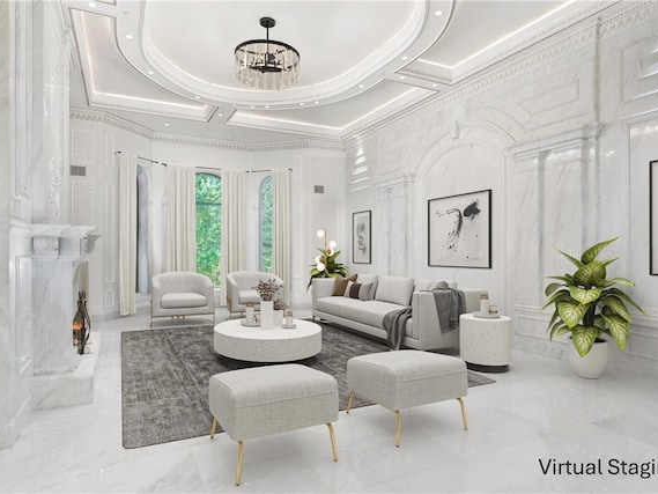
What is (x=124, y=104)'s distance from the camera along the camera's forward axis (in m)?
6.98

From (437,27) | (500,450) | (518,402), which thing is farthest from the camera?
(437,27)

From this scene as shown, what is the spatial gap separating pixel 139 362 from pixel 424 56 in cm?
475

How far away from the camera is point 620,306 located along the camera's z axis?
3.72m

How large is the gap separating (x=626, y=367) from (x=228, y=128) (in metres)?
6.86

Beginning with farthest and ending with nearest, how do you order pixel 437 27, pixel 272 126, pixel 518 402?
pixel 272 126, pixel 437 27, pixel 518 402

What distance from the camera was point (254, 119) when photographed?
7.98m

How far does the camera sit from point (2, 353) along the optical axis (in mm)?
2662

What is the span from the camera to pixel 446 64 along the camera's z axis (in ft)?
19.0

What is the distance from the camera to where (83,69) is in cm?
558

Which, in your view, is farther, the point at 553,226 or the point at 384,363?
the point at 553,226

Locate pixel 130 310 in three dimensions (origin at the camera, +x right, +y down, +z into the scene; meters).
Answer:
(-3.30, 1.06, 7.54)

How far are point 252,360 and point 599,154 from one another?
3.85m

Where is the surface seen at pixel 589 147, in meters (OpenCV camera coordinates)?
(2.56, -0.98, 4.36)

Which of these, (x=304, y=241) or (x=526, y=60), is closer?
(x=526, y=60)

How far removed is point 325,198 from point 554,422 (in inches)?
260

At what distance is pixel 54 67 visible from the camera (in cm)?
392

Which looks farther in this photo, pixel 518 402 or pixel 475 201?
pixel 475 201

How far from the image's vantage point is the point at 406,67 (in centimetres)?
553

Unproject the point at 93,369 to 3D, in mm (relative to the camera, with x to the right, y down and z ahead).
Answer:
(-1855, 965, 3579)

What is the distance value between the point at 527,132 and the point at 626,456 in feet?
11.8

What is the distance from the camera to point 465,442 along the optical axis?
2.62 metres

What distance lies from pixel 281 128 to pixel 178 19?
345cm
